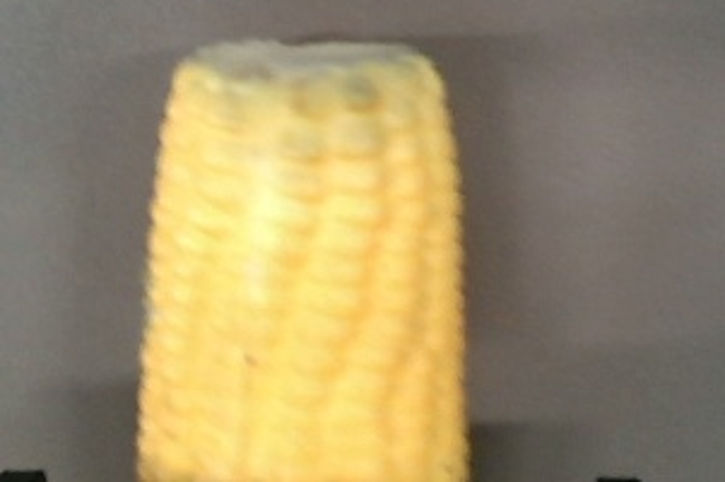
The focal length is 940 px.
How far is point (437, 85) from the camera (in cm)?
12.3
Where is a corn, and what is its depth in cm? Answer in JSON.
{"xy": [302, 391], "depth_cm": 11.7}
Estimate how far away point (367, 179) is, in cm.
11.4
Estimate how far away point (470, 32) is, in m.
0.145
